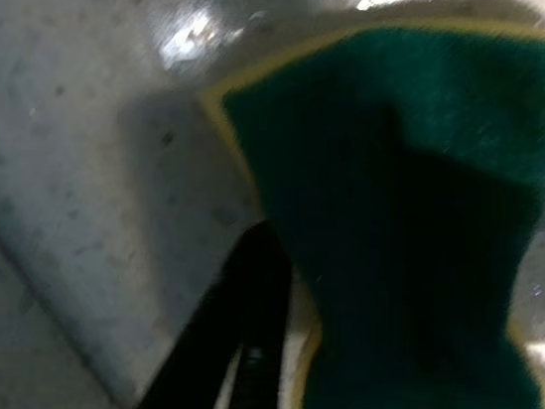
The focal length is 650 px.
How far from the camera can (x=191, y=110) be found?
4.81 inches

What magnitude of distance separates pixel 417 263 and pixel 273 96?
40 millimetres

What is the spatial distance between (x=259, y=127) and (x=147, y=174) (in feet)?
0.10

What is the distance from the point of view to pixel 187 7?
11.5cm

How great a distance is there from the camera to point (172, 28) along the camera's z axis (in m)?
0.12

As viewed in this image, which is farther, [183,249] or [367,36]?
[183,249]

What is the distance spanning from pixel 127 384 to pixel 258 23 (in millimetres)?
86

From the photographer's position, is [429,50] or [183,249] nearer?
[429,50]

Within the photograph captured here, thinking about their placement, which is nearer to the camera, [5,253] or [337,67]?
[337,67]

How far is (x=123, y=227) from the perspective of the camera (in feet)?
0.44

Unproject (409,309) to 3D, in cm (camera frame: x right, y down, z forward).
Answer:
(2.6, 2.0, 11.9)

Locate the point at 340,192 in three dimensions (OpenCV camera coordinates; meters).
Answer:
(0.012, -0.002, 0.111)

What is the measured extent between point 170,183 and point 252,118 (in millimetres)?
29

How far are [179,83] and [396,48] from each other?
4.0cm

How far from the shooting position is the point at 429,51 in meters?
0.10

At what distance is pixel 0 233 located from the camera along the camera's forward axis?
0.440 ft

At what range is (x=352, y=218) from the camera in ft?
0.37

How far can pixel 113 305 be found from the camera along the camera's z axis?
0.14 meters

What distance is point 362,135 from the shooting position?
10.7cm

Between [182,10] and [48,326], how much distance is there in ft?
0.23

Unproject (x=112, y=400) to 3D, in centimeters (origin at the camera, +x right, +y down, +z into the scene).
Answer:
(-3.6, 4.5, 15.0)
